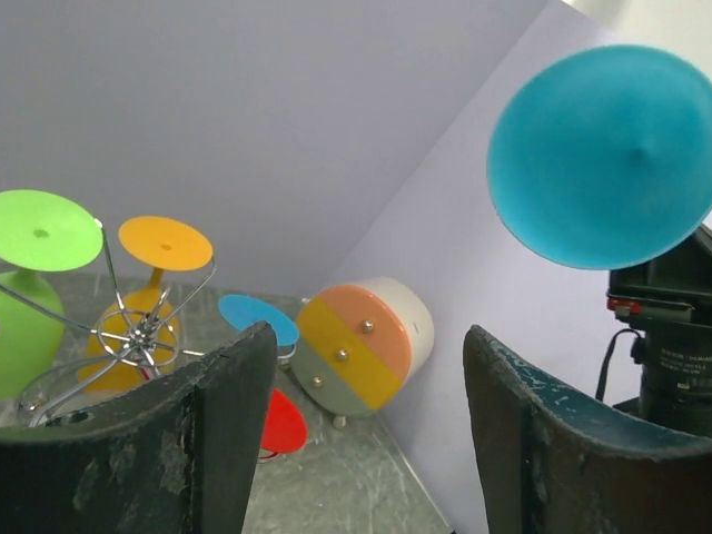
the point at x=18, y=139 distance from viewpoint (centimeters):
65.7
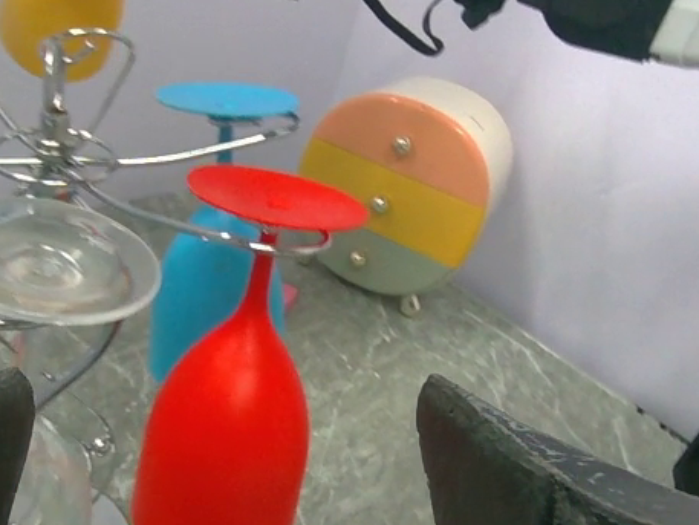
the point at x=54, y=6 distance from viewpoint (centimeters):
39.5
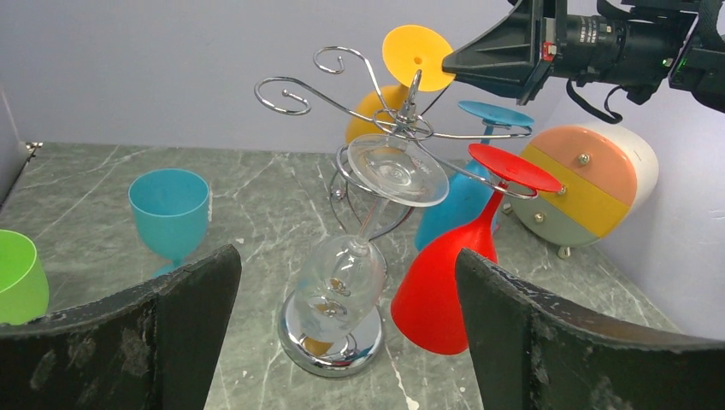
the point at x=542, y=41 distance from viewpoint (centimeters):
32.9
